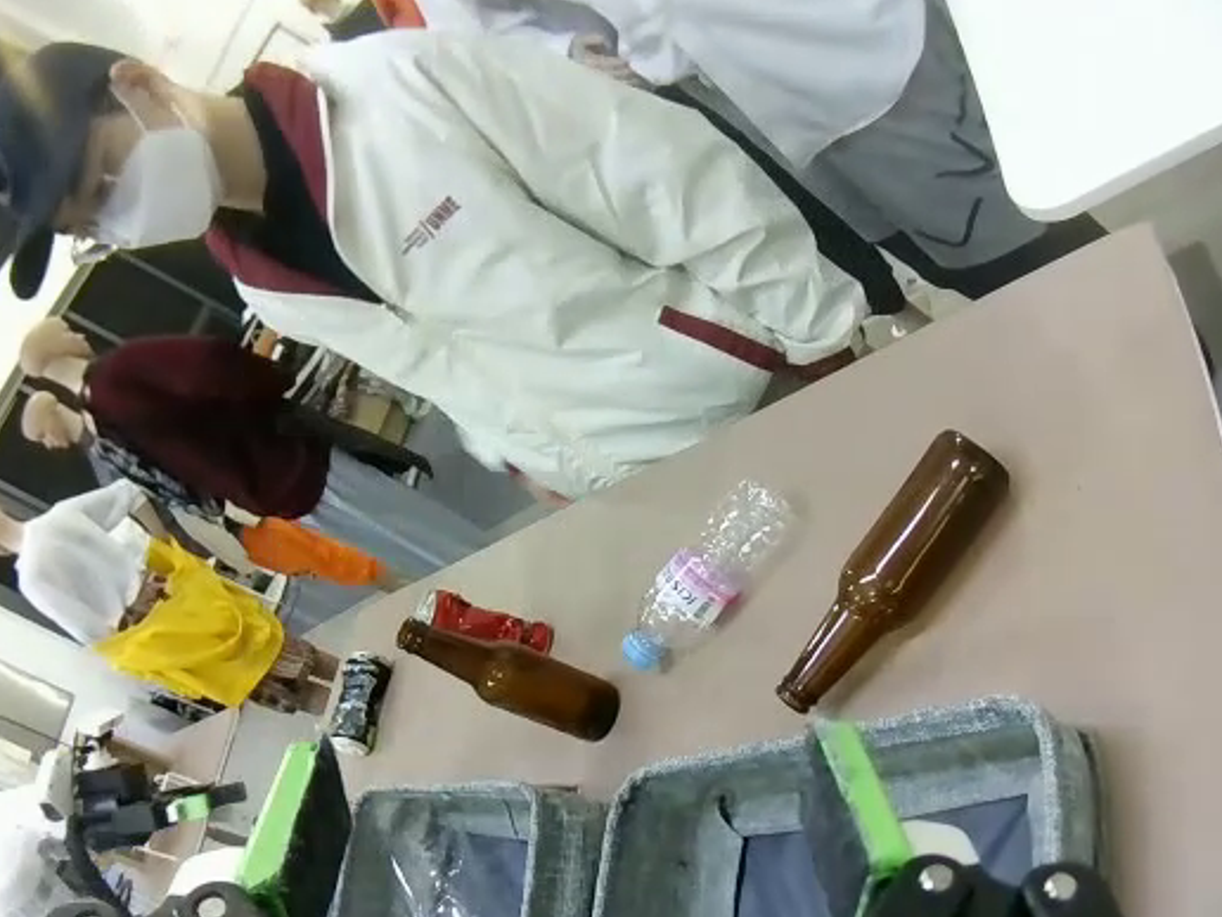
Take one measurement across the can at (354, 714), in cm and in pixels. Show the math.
True size: about 13.5 cm
Edges: (346, 751), (370, 652)
Size in pixels = sqrt((370 - 346)^2 + (751 - 652)^2) = 102 px
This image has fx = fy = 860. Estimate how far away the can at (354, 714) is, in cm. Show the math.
Distance = focal length * true size / size in pixels = 860 * 13.5 / 102 = 113.8 cm
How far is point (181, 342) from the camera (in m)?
1.876
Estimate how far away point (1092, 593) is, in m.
0.404
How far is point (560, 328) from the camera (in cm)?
74.9
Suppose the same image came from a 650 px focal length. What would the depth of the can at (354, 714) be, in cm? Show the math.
Distance = focal length * true size / size in pixels = 650 * 13.5 / 102 = 86.0 cm
